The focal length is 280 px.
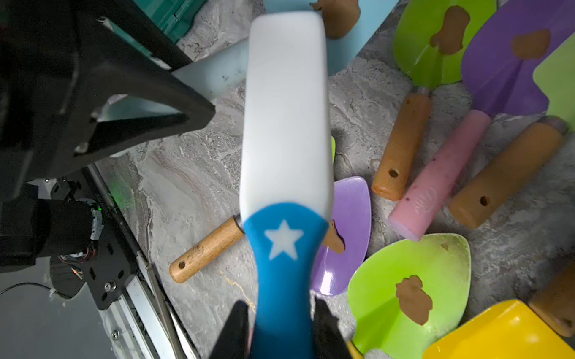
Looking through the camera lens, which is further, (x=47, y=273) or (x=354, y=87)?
(x=47, y=273)

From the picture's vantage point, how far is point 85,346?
35.7cm

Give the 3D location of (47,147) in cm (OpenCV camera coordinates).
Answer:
(-8.9, -1.1, 10.2)

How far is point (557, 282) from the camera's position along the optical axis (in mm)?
177

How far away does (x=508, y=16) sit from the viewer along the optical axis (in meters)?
0.206

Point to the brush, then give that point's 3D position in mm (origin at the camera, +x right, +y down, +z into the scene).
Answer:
(285, 107), at (-1, -27, 112)

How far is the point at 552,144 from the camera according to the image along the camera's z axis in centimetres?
18.7

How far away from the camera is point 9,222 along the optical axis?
0.268 m

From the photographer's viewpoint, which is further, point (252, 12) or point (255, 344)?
point (252, 12)

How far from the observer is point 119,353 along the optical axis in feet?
1.091

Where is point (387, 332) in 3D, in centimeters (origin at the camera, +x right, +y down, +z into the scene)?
(7.7, 11.0, 23.1)

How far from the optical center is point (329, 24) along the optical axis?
149 mm

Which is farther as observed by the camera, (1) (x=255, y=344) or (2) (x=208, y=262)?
(2) (x=208, y=262)

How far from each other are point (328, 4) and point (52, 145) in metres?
0.142

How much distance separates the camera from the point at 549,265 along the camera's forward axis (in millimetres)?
199

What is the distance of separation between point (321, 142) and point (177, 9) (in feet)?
1.036

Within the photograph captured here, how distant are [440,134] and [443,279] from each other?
0.104 meters
